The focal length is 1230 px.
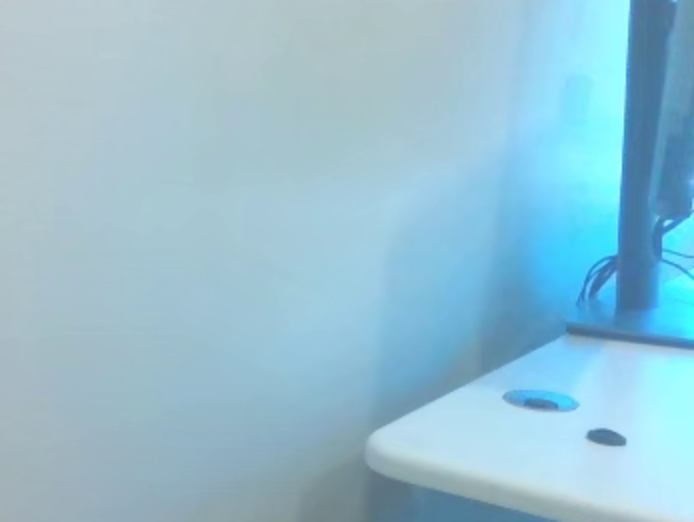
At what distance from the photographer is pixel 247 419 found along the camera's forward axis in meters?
0.971

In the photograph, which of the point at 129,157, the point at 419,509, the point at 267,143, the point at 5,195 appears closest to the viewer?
the point at 5,195

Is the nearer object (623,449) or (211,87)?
(211,87)

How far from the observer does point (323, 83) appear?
1.004 meters

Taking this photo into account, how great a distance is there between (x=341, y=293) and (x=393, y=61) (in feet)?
0.696

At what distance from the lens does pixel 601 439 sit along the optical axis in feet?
3.363

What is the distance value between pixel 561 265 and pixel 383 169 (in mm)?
611

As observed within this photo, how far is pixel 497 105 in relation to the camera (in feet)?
4.485

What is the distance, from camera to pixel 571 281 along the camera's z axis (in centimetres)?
173.9

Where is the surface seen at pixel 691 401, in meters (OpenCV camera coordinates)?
(0.321, 0.132, 1.157)

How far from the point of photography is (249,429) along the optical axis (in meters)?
0.977

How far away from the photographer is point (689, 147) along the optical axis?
3.621 feet

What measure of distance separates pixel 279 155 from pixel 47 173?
27.0cm

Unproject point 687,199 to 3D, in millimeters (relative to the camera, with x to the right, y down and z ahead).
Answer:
(299, -54, 1108)

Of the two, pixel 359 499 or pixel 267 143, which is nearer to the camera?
pixel 267 143

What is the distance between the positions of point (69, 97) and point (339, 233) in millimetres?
387

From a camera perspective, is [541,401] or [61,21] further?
[541,401]

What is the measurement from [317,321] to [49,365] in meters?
0.353

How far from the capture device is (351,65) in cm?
104.2

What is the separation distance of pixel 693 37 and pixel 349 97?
0.322 metres

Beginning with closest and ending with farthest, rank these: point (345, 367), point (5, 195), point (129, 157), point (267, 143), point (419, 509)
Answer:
point (5, 195) → point (129, 157) → point (267, 143) → point (345, 367) → point (419, 509)

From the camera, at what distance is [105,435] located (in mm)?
803

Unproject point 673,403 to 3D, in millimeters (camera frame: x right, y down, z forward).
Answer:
(303, 133, 1153)
